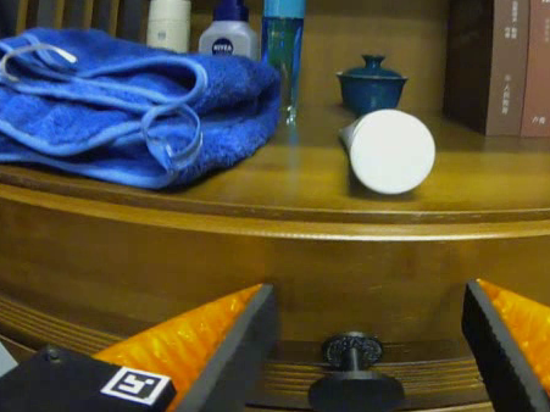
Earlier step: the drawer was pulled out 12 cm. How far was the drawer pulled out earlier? The drawer was pulled out 12 cm.
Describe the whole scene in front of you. A curved wooden shelf holds a crumpled blue towel on the left, with several bottles behind it. Further right are a small dark teal lidded bowl, a white cylinder lying on its side and some brown books. Below the shelf is a dark round knob, with your two gripper fingers on either side of it.
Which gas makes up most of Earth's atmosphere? Nitrogen
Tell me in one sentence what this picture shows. A gripper with orange-lined fingers is in front of a wooden cabinet that holds a blue towel, some bottles, a lidded bowl, a white cylindrical object and books.
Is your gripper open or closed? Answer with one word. Open
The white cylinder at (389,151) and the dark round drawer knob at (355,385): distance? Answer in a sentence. The distance of the white cylinder at (389,151) from the dark round drawer knob at (355,385) is about 10.7 cm.
